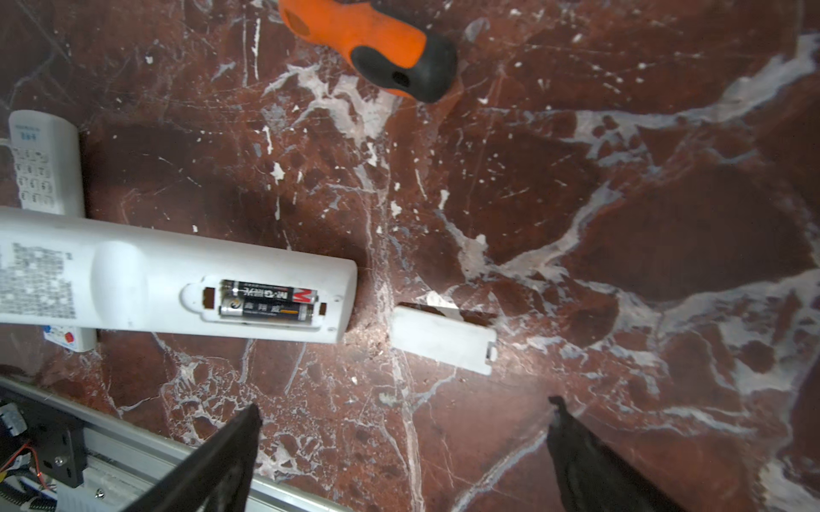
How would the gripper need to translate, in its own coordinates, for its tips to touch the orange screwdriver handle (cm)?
right by 0.2, then up by 10.5, then forward by 8.9

